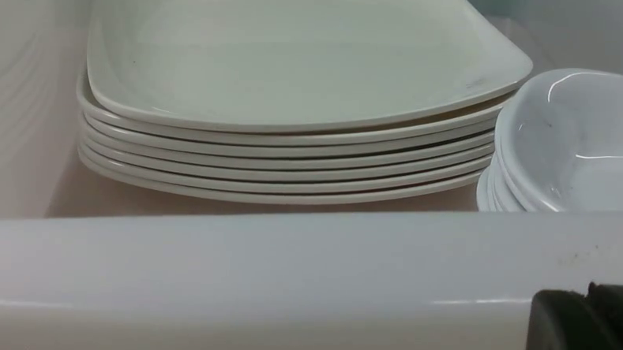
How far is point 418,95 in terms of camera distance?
41.0 centimetres

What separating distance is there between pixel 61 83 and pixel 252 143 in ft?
0.451

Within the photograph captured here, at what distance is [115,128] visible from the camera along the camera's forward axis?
1.151 feet

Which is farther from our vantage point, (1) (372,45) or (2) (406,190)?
(1) (372,45)

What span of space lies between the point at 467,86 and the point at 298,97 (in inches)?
3.79

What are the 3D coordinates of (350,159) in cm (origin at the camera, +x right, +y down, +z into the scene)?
(1.9, -0.7, 34.4)

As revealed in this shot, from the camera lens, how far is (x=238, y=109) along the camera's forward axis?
1.314 feet

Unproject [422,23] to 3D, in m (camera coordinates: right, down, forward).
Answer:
(0.074, -0.101, 0.473)

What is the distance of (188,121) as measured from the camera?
33.8 cm

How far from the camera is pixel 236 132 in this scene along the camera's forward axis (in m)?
0.337

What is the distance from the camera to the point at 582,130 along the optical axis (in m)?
0.303

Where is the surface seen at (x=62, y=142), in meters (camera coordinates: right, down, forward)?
(-0.139, -0.018, 0.402)

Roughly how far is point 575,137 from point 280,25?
0.237m

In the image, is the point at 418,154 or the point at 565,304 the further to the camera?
the point at 418,154

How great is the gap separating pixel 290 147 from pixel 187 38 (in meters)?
0.157

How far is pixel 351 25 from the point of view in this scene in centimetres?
47.8

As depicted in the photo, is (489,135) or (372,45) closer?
(489,135)

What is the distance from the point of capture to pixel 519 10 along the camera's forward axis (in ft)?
1.913

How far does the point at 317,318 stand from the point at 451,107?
0.231 metres

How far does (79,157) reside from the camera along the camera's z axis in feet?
1.324

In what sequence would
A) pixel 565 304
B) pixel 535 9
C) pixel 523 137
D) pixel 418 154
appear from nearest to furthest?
pixel 565 304
pixel 523 137
pixel 418 154
pixel 535 9

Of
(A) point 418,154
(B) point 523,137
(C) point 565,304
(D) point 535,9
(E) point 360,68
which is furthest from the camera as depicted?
(D) point 535,9

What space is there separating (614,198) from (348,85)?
180 mm
